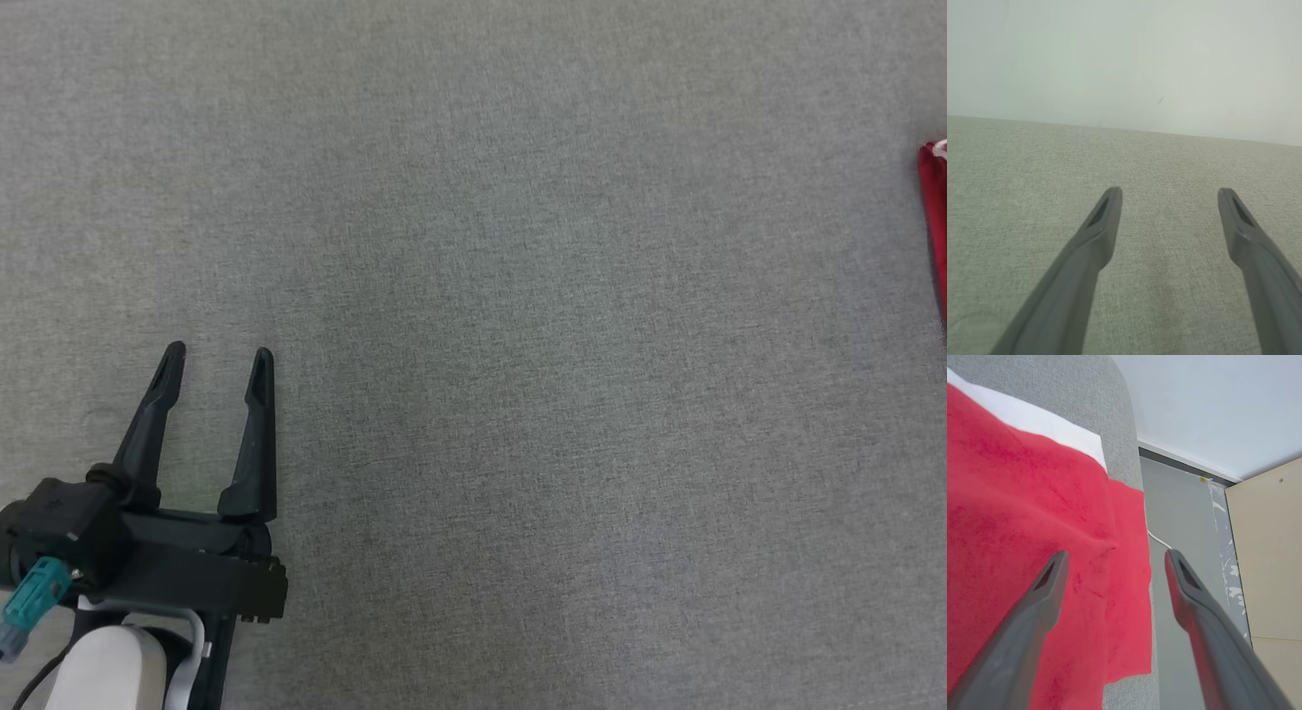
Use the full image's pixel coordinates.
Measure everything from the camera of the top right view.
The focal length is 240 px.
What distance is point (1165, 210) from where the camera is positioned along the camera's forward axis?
0.195m

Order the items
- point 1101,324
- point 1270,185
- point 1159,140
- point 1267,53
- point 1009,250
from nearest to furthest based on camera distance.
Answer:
point 1101,324, point 1009,250, point 1270,185, point 1159,140, point 1267,53

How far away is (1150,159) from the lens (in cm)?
26.9

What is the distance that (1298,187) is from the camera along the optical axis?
25.6 cm

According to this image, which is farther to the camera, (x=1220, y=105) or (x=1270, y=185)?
(x=1220, y=105)

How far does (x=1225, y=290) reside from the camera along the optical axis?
0.141 meters

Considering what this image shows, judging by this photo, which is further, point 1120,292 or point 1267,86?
point 1267,86

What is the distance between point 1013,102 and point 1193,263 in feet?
1.471

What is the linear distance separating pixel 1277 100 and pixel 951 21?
65.7cm

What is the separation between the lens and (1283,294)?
0.179 feet

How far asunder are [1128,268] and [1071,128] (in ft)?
0.734

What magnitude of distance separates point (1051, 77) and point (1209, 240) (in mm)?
414

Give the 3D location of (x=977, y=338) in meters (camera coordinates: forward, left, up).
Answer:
(0.112, 0.066, -0.073)

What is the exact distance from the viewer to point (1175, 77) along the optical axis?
48.5 centimetres

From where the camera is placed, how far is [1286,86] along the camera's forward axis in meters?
0.526

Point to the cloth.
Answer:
[1170,194]

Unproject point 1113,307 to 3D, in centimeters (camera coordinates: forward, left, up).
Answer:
(12.8, 0.6, -7.1)

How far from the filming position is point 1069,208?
7.25 inches
